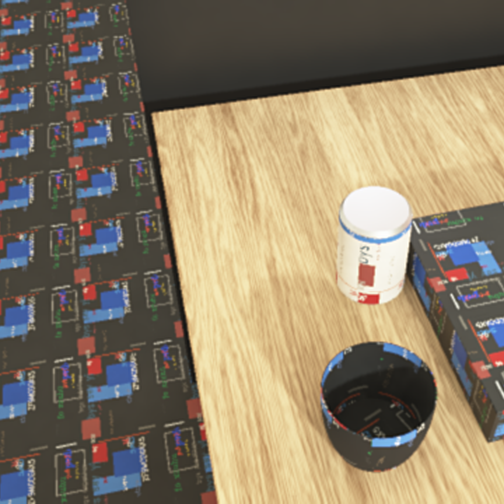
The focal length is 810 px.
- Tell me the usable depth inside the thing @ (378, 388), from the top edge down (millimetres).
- ~75 mm
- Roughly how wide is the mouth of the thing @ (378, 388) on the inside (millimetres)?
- ~100 mm
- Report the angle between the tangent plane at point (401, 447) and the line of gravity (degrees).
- ~3 degrees
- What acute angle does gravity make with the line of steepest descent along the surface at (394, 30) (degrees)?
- ~0 degrees
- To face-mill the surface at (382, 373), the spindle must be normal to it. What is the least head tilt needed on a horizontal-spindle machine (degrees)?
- ~9 degrees
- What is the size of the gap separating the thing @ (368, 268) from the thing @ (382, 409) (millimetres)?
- ~104 mm
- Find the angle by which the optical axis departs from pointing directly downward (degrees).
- ~44 degrees
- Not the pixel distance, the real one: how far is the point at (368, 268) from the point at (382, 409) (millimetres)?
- ~143 mm
